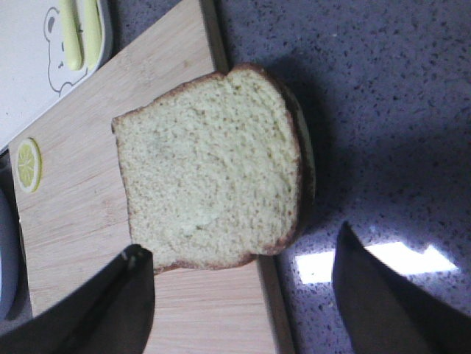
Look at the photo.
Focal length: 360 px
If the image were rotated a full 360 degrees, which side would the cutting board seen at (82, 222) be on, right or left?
left
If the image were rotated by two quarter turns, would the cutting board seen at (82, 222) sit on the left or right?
right
